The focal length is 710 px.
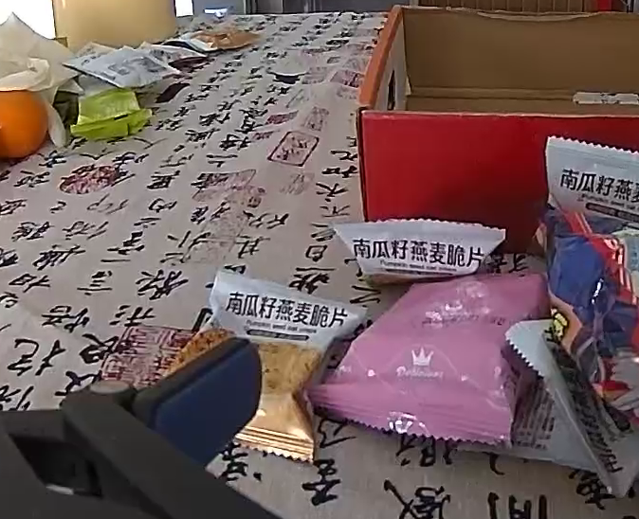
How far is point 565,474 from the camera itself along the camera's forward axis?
208 mm

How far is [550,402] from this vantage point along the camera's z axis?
0.20 metres

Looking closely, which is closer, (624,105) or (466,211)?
(466,211)

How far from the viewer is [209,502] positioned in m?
0.07

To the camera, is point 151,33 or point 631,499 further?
point 151,33

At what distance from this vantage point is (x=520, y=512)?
0.651 ft

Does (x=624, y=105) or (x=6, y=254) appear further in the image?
(x=624, y=105)

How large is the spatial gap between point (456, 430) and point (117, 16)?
61.0 centimetres

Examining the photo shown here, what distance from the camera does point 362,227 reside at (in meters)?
0.28

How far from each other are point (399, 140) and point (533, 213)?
69mm

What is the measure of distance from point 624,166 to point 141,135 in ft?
1.17

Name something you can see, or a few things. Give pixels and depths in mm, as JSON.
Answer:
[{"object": "pink packet", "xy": [437, 369], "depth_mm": 220}, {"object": "blue-red packet", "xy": [622, 326], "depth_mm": 174}, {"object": "open red cardboard box", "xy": [455, 156], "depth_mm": 298}, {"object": "white oat-crisp packet", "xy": [281, 326], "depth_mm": 275}]

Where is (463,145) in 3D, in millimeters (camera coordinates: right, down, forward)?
(61, -49, 295)

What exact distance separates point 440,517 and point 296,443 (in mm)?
51

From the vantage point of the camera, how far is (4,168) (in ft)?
1.50

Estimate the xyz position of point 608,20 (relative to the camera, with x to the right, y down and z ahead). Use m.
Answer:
(0.204, -0.172, 0.459)

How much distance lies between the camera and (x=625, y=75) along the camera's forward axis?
479 mm

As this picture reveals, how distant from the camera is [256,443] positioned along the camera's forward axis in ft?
0.75
